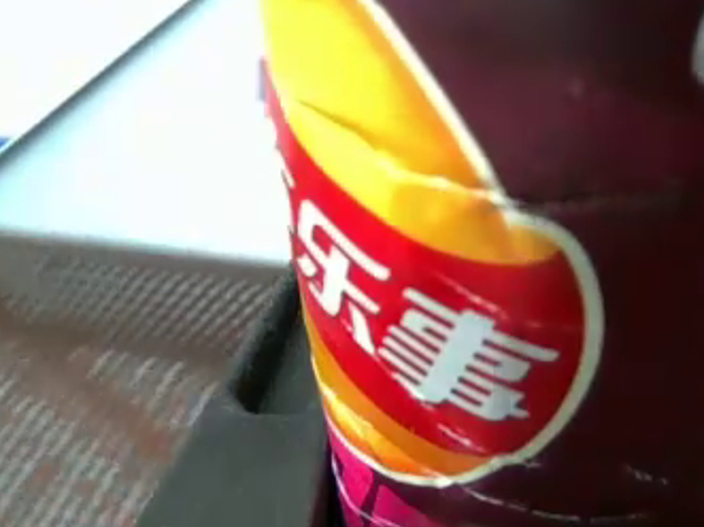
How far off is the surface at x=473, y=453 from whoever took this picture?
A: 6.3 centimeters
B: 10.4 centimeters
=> A
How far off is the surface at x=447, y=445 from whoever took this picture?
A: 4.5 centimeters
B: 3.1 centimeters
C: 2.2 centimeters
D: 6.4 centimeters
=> D
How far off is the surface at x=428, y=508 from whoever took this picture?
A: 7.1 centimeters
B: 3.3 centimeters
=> A
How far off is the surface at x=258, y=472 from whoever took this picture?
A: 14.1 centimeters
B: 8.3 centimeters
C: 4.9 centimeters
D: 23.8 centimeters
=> B
